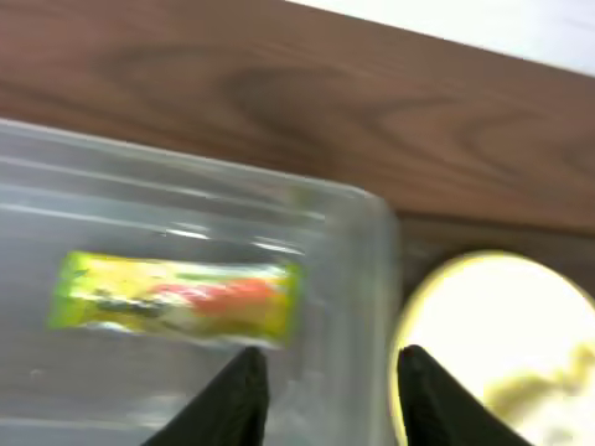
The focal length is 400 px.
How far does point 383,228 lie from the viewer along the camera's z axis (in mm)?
291

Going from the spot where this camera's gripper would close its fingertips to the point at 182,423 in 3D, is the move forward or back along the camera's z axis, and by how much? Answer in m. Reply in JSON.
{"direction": "back", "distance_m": 0.034}

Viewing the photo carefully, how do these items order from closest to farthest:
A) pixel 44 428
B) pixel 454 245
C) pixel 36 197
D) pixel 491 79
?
pixel 44 428
pixel 36 197
pixel 454 245
pixel 491 79

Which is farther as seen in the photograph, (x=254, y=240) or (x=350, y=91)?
(x=350, y=91)

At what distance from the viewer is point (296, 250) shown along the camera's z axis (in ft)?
0.90

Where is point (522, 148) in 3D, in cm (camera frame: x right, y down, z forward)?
(20.4, -6.8, 34.8)

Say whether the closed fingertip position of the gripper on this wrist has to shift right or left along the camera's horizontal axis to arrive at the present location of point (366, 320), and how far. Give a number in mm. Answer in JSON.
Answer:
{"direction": "right", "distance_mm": 41}

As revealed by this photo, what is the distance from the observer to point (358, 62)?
34.3 cm

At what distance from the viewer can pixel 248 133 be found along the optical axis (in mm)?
303

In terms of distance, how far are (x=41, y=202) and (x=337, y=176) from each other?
7.69 inches

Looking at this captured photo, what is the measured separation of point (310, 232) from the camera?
280 millimetres

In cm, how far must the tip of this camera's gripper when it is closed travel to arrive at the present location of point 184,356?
17.4

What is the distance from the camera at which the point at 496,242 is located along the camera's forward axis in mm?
309

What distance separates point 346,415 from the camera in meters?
0.25

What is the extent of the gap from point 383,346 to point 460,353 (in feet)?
0.19

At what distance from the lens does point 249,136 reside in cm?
30.2

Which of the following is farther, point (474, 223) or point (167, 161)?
point (474, 223)

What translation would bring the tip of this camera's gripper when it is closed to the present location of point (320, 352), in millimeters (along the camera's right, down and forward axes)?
(9, 49, 161)

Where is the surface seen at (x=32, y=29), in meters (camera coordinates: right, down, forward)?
(-0.186, -0.137, 0.297)

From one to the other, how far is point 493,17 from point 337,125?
0.574ft

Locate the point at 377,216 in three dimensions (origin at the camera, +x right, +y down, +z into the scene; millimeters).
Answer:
(59, -5, 295)

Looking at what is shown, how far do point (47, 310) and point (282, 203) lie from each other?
0.15 metres

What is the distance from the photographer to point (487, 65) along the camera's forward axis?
372mm

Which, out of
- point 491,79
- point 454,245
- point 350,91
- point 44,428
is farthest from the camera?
point 491,79

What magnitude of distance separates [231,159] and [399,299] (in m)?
0.16

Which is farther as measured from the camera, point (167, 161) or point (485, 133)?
point (485, 133)

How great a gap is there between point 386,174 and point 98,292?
213mm
